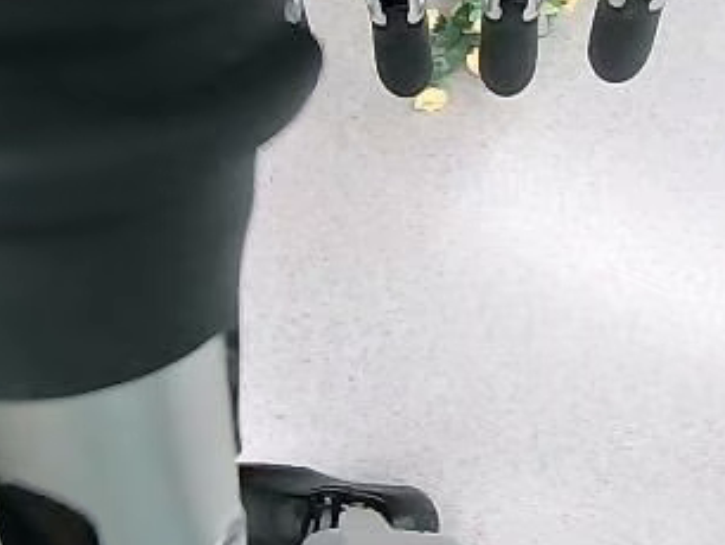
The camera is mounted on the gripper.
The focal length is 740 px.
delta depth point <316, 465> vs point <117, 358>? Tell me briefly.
Around 50.0 cm, I think.
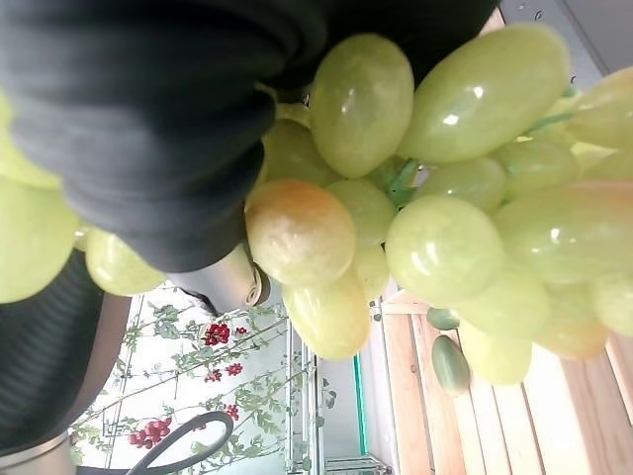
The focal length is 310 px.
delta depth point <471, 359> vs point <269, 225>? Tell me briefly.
Around 3.7 cm, I think.
